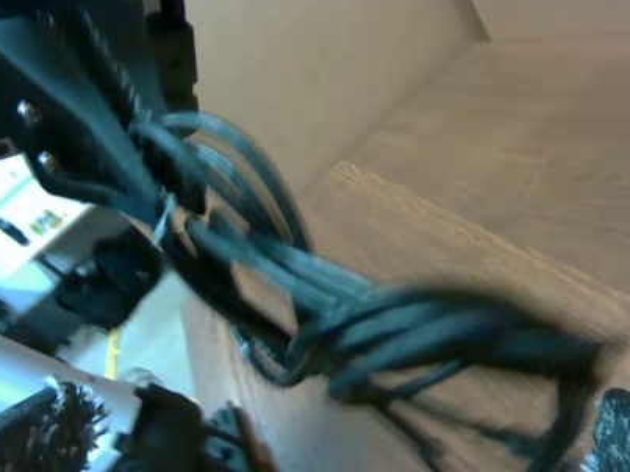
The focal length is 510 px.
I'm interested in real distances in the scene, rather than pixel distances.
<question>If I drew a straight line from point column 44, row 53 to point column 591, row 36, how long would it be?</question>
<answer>I get 81.6 centimeters.</answer>
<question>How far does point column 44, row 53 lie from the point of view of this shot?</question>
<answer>15.6 centimeters, roughly.</answer>
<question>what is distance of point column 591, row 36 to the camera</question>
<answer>74.4 centimeters, roughly.</answer>
